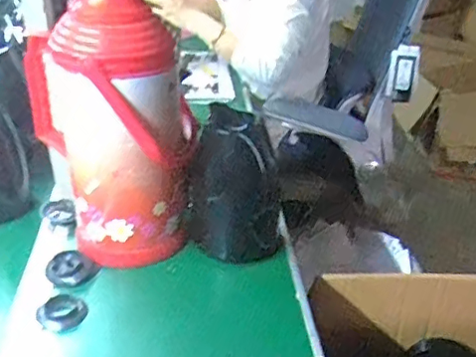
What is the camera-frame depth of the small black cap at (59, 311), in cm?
70.3
